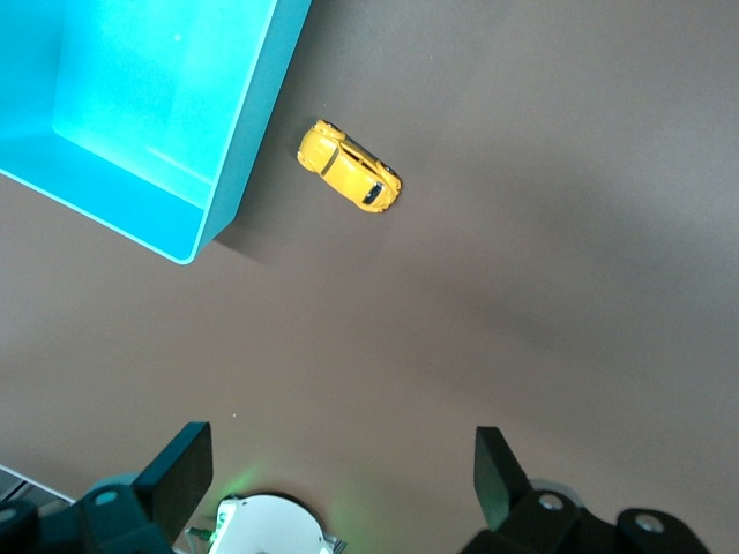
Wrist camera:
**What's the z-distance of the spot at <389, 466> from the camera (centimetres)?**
It's about 59.9 cm away.

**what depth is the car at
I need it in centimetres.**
About 41.6 cm.

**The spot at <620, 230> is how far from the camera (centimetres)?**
Close to 43.0 cm.

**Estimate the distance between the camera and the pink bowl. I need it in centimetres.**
I can't answer that: there isn't a pink bowl in the photo.

